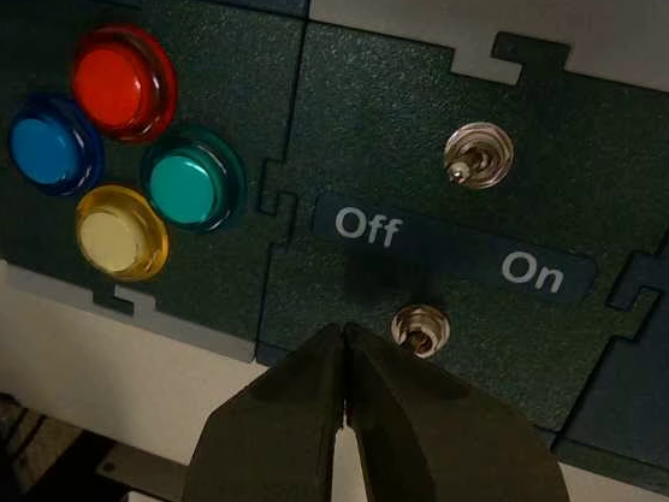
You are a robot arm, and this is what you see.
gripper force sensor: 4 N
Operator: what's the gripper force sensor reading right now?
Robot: 4 N
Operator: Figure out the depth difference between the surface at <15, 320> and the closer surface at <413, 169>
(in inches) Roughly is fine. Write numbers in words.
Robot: seven inches
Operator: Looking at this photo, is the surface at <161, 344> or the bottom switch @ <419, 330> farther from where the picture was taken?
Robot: the surface at <161, 344>
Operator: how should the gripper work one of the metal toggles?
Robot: push gently on the side of the lever's tip so it flips over, without pressing straight down on it.
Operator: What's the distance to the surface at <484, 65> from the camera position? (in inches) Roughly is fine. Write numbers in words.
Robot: five inches
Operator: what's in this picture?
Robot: a dark control panel with four colorful round buttons and two metal toggle switches, with a gripper reaching in from the bottom.
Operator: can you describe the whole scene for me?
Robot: dark green panels that fit together like puzzle pieces sit on a pale surface, with red, blue, green and yellow round buttons grouped on the left. to the right there are two metal toggle switches with a label strip between them, and dark gripper fingers come in from the bottom edge close to the lower switch.
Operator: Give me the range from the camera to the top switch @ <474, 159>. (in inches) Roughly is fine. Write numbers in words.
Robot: five inches
